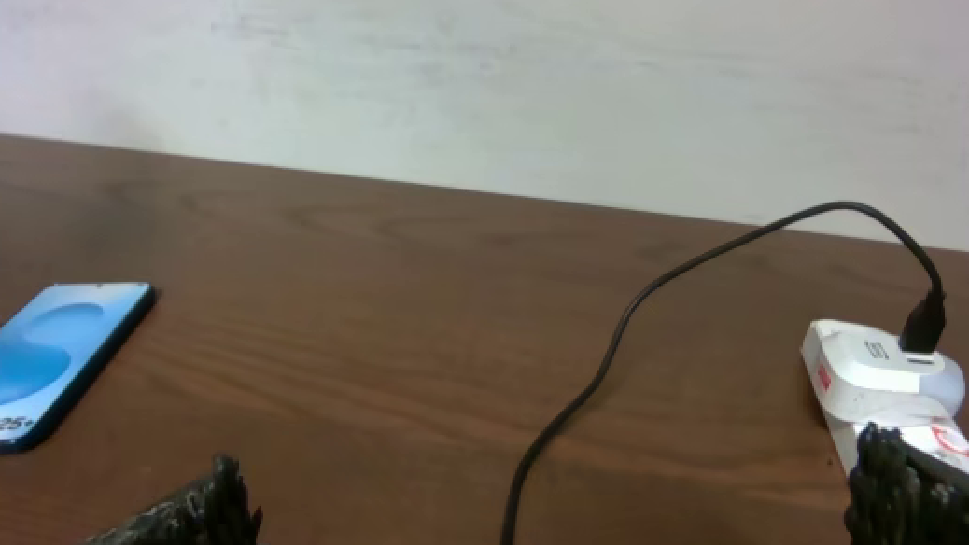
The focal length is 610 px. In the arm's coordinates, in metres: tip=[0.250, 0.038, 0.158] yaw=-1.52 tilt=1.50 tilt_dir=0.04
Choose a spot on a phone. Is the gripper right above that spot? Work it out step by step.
Phone: at (14, 387)
Where the gripper would land: below the picture
Offset right in the picture ≈ -0.281 m
Offset up in the picture ≈ 0.199 m
Picture right, in the arm's axes = (cos(yaw), sin(yaw)) = (cos(-1.52), sin(-1.52)) = (0.051, -0.999)
Picture up, in the arm's axes = (-sin(yaw), cos(yaw)) = (0.999, 0.051)
Move = offset right × picture right + offset up × picture up = -0.281 × (0.051, -0.999) + 0.199 × (0.999, 0.051) = (0.184, 0.291) m
Goal = tip + move = (0.250, 0.038) + (0.184, 0.291) = (0.434, 0.329) m
Distance to move = √(0.184² + 0.291²) = 0.344 m
Lined up (within 0.02 m)? 0.344 ≥ 0.02, so no
